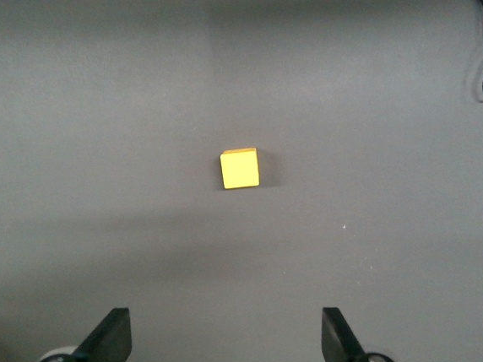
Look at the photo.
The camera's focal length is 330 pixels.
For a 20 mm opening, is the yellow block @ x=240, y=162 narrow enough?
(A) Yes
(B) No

(B)

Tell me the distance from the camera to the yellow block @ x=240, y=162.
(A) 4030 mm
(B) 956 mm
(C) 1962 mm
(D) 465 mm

(D)

